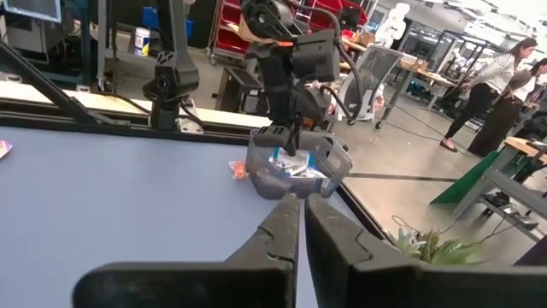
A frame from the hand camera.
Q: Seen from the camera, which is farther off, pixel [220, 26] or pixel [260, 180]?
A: Pixel [220, 26]
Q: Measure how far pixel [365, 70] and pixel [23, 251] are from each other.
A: 2367 mm
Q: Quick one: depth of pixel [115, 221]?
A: 377 mm
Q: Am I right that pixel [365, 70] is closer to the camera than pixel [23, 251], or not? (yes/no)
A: No
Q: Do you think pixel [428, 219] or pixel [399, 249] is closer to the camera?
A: Pixel [399, 249]
